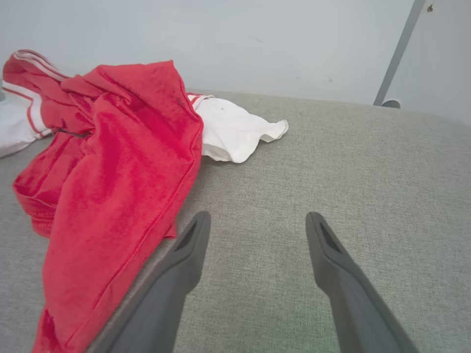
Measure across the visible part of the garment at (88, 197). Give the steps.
Physical size ≈ 12.9 cm
Opposite edges: (22, 204), (189, 188)
Size in the image = √((189 - 22)² + (204 - 188)²) = 168 px
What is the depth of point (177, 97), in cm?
18.2
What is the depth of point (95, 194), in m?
0.16
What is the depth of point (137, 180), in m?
0.17
